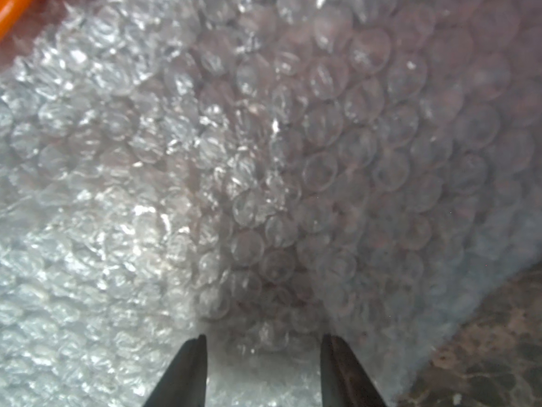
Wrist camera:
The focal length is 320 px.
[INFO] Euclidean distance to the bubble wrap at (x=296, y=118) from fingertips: 6.6 centimetres
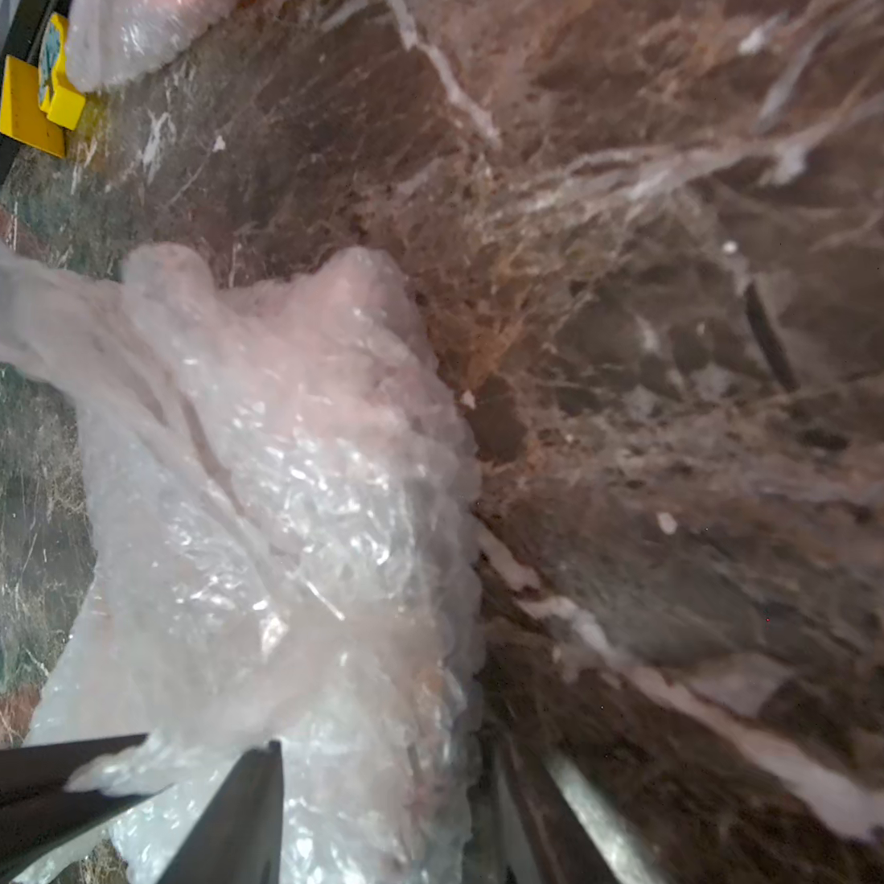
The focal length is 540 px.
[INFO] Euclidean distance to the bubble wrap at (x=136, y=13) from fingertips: 23.8 centimetres
